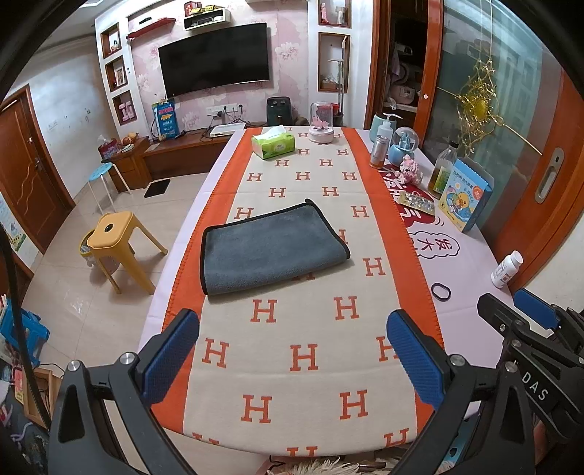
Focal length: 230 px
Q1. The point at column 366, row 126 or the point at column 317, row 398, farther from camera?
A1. the point at column 366, row 126

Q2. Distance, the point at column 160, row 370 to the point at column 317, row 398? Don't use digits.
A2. one foot

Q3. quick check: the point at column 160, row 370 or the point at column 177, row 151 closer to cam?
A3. the point at column 160, row 370

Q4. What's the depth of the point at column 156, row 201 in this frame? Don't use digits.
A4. six feet

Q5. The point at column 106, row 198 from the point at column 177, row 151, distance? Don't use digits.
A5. four feet

